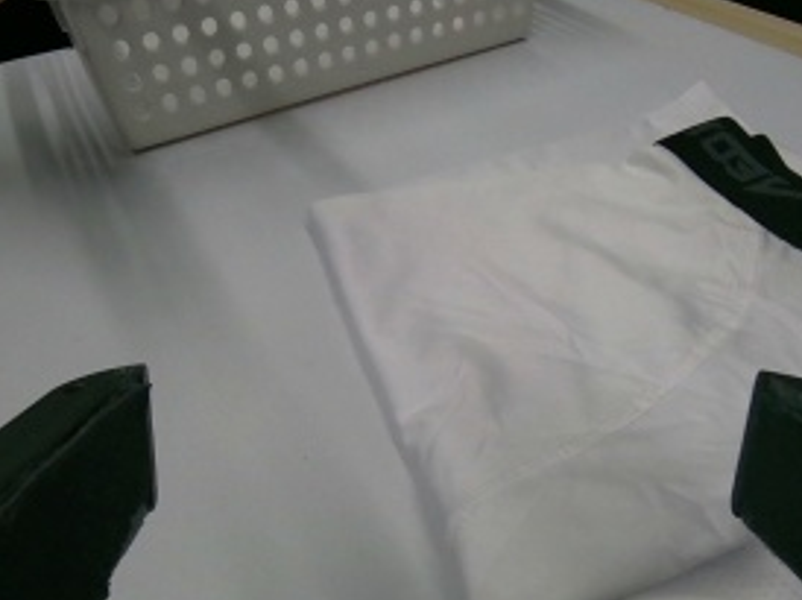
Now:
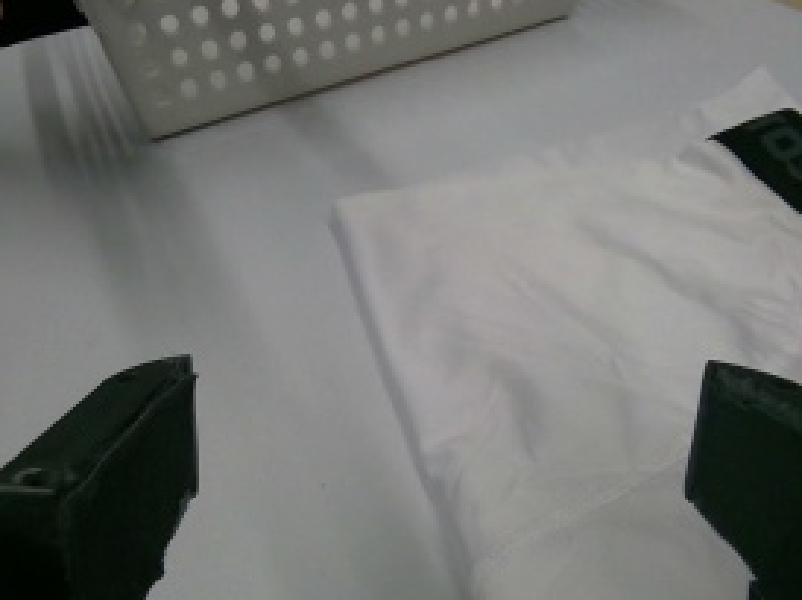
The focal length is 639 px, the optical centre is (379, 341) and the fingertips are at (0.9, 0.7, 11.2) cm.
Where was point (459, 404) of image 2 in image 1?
[431, 380]
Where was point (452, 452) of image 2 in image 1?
[425, 421]
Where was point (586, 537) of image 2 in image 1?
[550, 486]
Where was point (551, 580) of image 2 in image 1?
[518, 523]
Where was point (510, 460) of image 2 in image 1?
[479, 426]
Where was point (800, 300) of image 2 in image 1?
[738, 282]
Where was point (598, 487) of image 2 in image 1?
[559, 445]
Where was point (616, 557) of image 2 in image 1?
[576, 501]
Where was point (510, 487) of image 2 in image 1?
[479, 449]
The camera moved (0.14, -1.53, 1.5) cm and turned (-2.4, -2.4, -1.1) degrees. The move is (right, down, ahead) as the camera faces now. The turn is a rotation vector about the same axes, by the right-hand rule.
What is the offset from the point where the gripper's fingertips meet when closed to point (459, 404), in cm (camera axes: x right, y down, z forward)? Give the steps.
Match in image 1: (431, 380)
Lens distortion: small
Without the rotation = (431, 380) rotated by (2.4, 2.4, 1.1) degrees = (457, 355)
Parallax in y = 355 - 404 = -49 px
Pixels from centre = 355 - 341 = 14 px
Depth = (focal length * move down - pixels from centre * move ahead) / parallax = (639 * (-1.53) - 14 * 1.5) / (-49) = (-977.67 - 21) / (-49) = -998.67 / (-49) = 20.4 cm
Right of the camera = (x - centre x) * depth / focal length = (459 - 379) * 20.4 / 639 = 2.6 cm
Down from the camera = (y - centre y) * depth / focal length = (404 - 341) * 20.4 / 639 = 2.0 cm
Offset = (right, down, depth) - fingertips = (2.6, 2.0, 20.4) - (0.9, 0.7, 11.2) = (1.7, 1.3, 9.2) cm
Between the fingers? no
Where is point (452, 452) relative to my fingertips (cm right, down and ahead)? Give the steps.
Match in image 1: (425, 421)
Lens distortion: small
Without the rotation = (425, 421) rotated by (2.4, 2.4, 1.1) degrees = (450, 395)
Parallax in y = 395 - 452 = -57 px
Pixels from centre = 395 - 341 = 54 px
Depth = (focal length * move down - pixels from centre * move ahead) / parallax = (639 * (-1.53) - 54 * 1.5) / (-57) = (-977.67 - 81) / (-57) = -1058.67 / (-57) = 18.6 cm
Right of the camera = (x - centre x) * depth / focal length = (452 - 379) * 18.6 / 639 = 2.1 cm
Down from the camera = (y - centre y) * depth / focal length = (452 - 341) * 18.6 / 639 = 3.2 cm
Offset = (right, down, depth) - fingertips = (2.1, 3.2, 18.6) - (0.9, 0.7, 11.2) = (1.2, 2.5, 7.4) cm
Between the fingers? no
